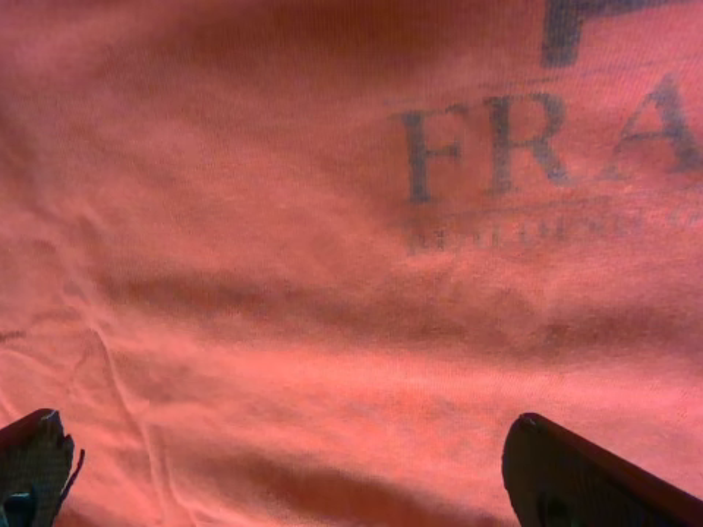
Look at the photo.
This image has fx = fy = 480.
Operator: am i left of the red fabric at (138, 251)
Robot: No
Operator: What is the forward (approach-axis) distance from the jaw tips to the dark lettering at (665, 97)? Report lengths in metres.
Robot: 0.035 m
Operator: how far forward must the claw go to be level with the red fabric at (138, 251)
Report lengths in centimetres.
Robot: 5.4 cm
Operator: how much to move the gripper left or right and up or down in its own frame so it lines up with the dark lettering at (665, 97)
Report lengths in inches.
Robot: 3.2 in right / 2.4 in up
